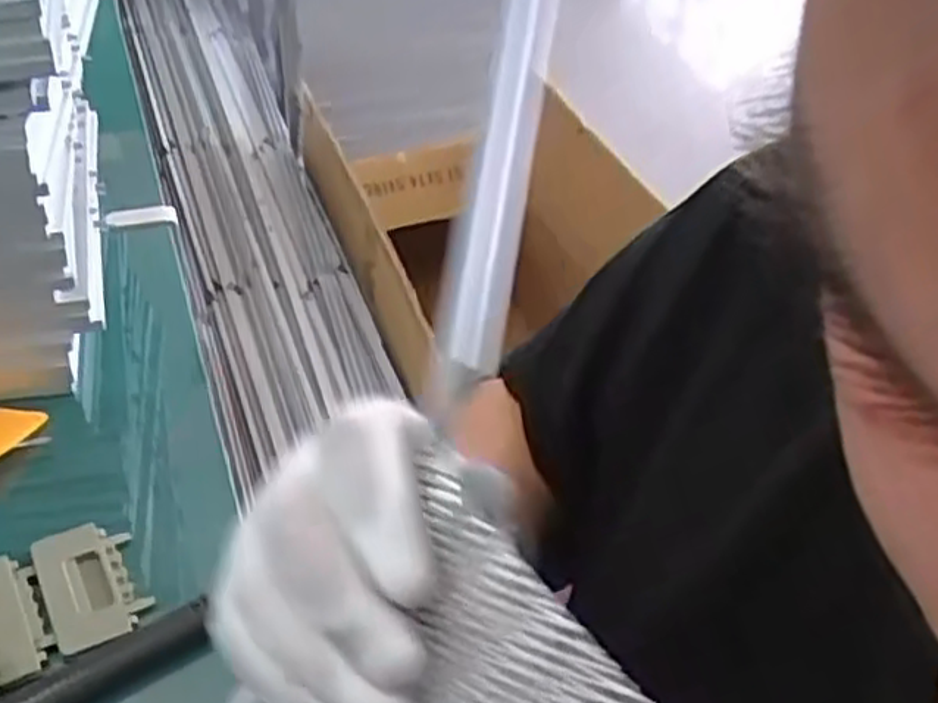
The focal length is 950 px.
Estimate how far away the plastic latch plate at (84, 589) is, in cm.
55.5
